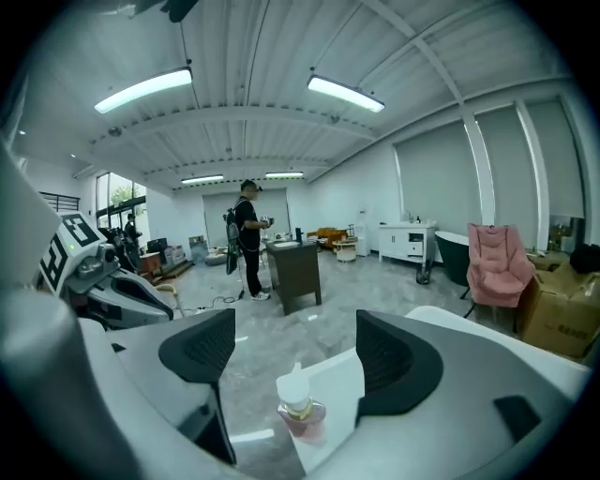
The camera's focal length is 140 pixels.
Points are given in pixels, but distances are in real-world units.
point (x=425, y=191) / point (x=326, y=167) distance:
2.9 meters
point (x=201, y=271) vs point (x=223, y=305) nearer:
point (x=223, y=305)
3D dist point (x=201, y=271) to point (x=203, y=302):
2.0 meters
